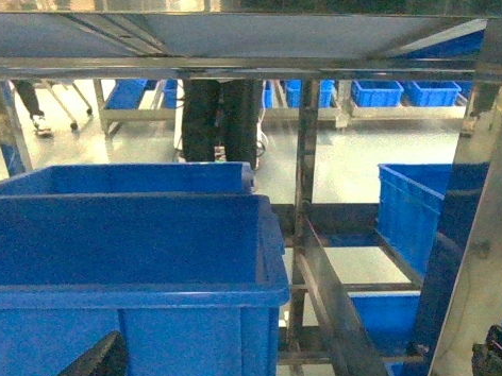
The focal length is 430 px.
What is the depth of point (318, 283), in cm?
77.3
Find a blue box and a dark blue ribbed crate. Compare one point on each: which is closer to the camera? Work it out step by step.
Blue box: at (32, 309), depth ≈ 35.5 cm
Dark blue ribbed crate: at (223, 176), depth ≈ 98.3 cm
Depths: 35.5 < 98.3
Answer: blue box
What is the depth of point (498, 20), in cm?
19.3
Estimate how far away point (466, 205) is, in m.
0.230
